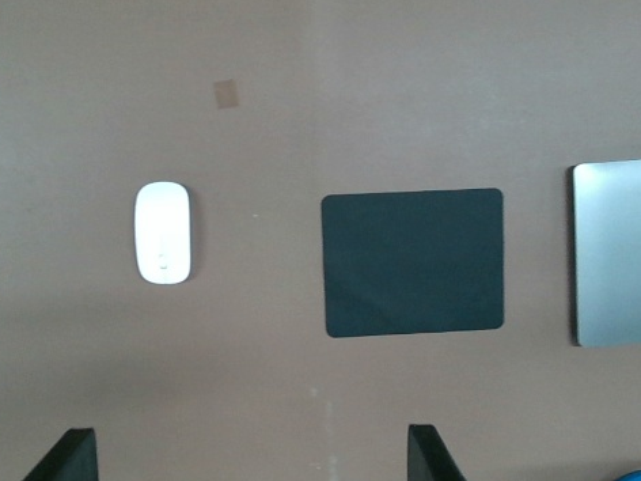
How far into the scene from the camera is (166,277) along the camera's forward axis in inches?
22.77

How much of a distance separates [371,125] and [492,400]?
0.350m

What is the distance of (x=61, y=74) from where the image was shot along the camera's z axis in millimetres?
552

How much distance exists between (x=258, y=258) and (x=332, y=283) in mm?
88

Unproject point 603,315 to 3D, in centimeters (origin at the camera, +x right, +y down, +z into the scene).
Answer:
(32.8, 8.8, 63.0)

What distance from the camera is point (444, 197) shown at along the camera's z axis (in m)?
0.604

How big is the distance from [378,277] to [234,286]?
0.537 ft

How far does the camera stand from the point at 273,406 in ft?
1.998

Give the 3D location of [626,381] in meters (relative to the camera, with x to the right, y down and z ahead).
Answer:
(0.363, 0.167, 0.645)

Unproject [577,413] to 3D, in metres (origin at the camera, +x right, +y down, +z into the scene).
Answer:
(0.305, 0.206, 0.643)

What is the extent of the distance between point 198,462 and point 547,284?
1.496 ft

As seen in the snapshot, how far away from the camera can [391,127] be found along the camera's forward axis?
1.939ft

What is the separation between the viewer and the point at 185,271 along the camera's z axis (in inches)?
22.84

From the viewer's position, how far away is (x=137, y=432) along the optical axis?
597 mm

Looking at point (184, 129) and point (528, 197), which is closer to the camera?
point (184, 129)

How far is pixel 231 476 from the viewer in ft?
2.009

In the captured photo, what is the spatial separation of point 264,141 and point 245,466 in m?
0.377

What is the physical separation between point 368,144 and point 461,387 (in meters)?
0.303

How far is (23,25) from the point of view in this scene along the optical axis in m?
0.543

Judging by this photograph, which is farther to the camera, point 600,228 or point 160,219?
point 600,228
